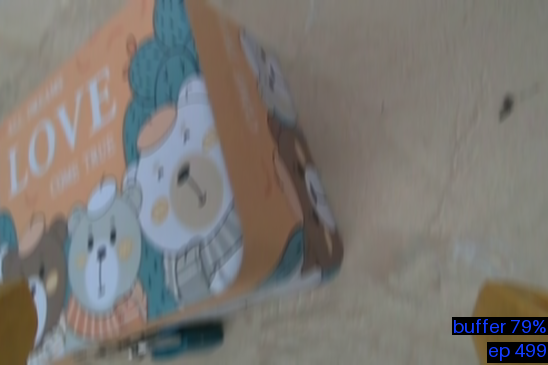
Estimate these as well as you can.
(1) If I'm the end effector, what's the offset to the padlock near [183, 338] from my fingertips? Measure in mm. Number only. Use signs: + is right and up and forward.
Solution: [-30, -91, 64]
